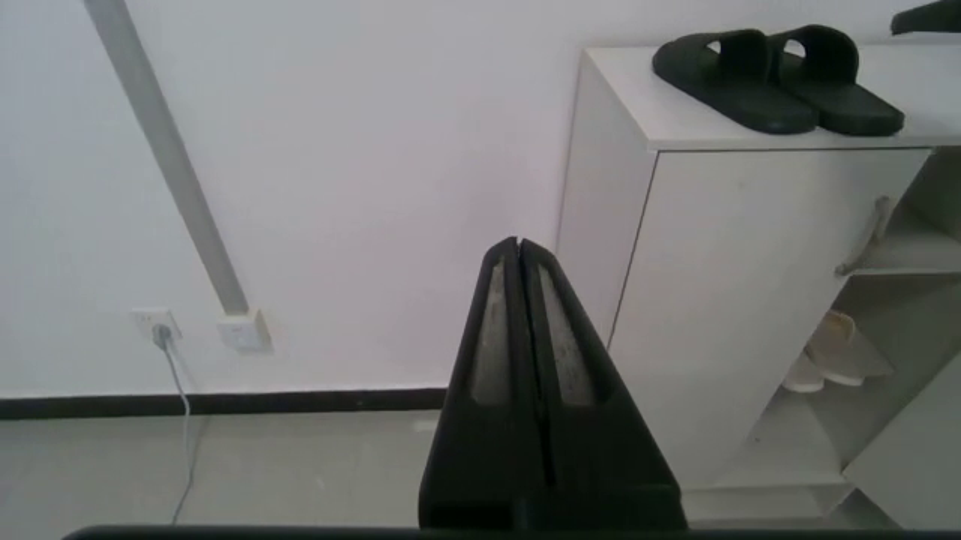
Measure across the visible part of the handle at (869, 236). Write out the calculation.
Actual span ≈ 9.2 cm
Edge pixels: (847, 275), (891, 200)
Span in the image = √((891 - 847)² + (275 - 200)²) = 87 px
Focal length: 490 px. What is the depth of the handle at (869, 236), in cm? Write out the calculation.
Depth = focal length × actual span / span in the image = 490 × 9.2 / 87 = 51.8 cm
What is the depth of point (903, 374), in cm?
77.4
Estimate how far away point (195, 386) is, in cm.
105.6
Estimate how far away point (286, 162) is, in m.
0.758
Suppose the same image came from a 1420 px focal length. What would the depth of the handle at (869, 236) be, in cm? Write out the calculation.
Depth = focal length × actual span / span in the image = 1420 × 9.2 / 87 = 150.2 cm
